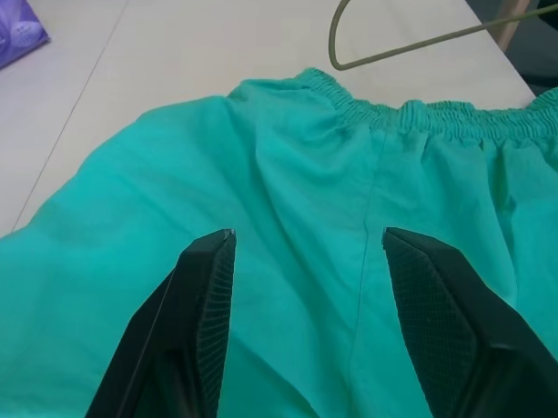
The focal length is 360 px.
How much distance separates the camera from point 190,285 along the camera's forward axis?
0.071 metres

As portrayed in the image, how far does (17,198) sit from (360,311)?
0.242 m

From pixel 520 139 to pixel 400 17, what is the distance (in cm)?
20.2

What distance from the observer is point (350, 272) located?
0.164m

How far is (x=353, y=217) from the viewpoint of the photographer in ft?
0.622

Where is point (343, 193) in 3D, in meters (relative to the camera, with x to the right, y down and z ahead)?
(0.036, -0.009, 0.200)

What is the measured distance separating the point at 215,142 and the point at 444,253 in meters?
0.160

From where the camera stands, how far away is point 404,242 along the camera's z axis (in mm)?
90

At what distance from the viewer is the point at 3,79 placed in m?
0.344

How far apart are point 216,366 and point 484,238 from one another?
0.147 metres

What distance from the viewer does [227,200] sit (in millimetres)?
191

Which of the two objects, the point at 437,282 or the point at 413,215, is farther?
the point at 413,215

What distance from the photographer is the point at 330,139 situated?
22.2 centimetres

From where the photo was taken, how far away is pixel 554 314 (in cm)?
16.3

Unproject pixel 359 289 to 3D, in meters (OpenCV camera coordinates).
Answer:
(0.036, 0.036, 0.160)

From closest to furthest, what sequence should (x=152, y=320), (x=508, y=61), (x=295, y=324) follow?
(x=152, y=320), (x=295, y=324), (x=508, y=61)

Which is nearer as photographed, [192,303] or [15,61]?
[192,303]

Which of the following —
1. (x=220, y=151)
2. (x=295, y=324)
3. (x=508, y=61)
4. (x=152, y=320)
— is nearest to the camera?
(x=152, y=320)

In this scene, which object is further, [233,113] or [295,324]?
[233,113]

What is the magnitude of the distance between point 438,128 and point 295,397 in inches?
7.08

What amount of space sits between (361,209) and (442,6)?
29.4 centimetres

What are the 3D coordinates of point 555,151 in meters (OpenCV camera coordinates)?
(0.164, -0.034, 0.209)

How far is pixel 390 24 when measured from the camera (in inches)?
13.65
